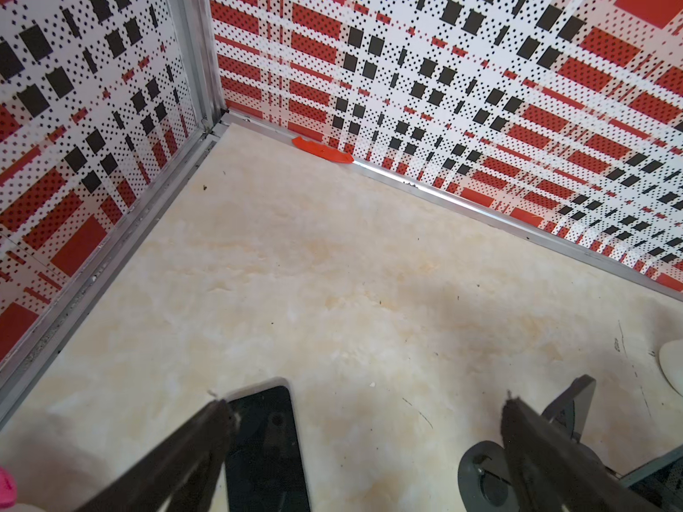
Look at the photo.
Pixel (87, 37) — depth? About 313 mm
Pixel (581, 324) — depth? About 459 mm
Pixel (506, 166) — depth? About 502 mm
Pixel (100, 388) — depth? About 308 mm
